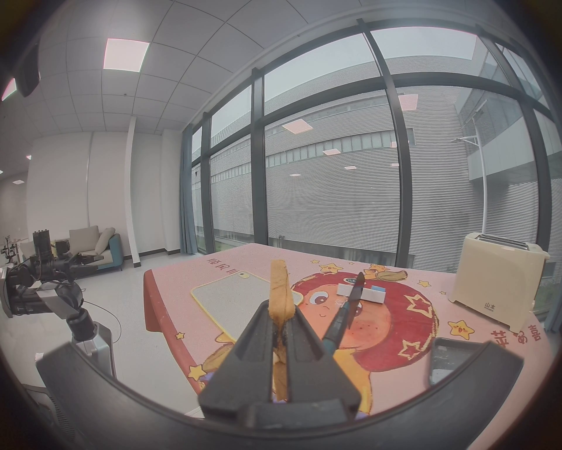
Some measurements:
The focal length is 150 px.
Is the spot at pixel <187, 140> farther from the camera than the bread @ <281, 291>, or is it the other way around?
spot at pixel <187, 140>
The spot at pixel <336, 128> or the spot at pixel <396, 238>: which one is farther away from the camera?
spot at pixel <336, 128>
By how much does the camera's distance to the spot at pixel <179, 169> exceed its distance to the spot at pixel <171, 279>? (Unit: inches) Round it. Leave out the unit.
96
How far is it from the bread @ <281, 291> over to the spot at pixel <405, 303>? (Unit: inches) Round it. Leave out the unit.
15
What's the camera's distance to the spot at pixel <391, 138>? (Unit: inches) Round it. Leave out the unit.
36
